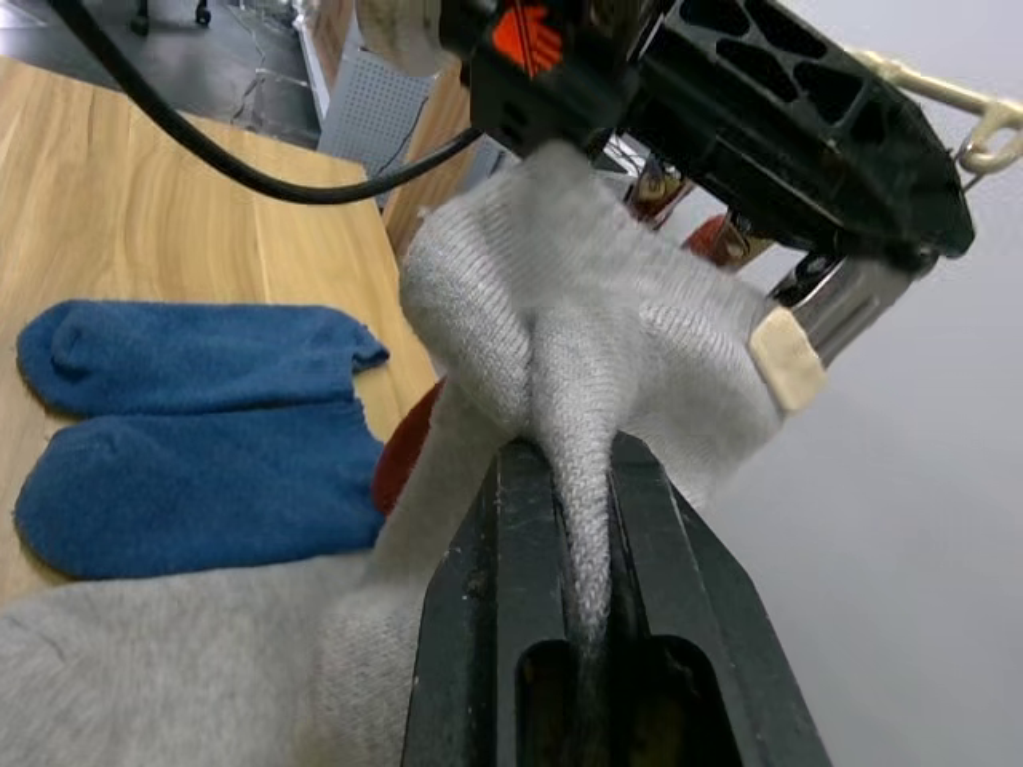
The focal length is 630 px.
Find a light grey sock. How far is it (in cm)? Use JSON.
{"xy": [183, 670], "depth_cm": 21.8}
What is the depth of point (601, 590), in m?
0.068
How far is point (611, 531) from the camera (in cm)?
7.2
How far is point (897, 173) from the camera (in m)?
0.111
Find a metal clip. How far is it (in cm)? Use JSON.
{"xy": [836, 294], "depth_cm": 12.1}
